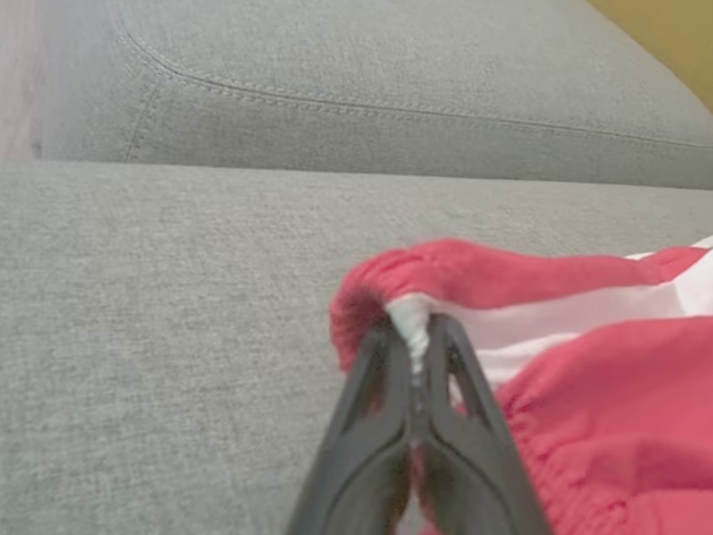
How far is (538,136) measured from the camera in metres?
0.470

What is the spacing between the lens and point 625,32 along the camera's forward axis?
0.753m

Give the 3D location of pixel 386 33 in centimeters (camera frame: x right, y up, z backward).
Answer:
(2.1, 16.2, -45.2)

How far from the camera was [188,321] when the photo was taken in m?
0.170

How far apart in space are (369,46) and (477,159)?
0.106m

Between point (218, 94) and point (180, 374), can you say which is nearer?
point (180, 374)

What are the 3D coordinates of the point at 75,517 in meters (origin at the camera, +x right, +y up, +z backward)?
(-0.052, -0.046, -0.123)

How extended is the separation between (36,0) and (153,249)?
113.3 cm

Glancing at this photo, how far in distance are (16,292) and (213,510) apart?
0.078 m

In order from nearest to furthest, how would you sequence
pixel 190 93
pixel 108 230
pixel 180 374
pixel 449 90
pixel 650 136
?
pixel 180 374
pixel 108 230
pixel 190 93
pixel 449 90
pixel 650 136

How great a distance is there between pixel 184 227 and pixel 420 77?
28.1 centimetres

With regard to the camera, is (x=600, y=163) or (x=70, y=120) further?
(x=600, y=163)

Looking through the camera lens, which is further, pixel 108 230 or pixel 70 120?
pixel 70 120

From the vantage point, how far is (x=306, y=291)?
0.625ft

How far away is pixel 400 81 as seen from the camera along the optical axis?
0.431 metres

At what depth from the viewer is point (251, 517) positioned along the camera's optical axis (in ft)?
0.427

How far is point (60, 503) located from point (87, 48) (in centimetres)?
35.3

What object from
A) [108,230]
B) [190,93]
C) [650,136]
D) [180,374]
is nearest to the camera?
[180,374]

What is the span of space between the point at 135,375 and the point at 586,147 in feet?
1.397

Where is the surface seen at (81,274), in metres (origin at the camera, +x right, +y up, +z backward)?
(-0.071, -0.002, -0.175)

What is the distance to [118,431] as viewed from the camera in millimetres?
139

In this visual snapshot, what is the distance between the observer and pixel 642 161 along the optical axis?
0.521m

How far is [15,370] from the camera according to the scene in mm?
146
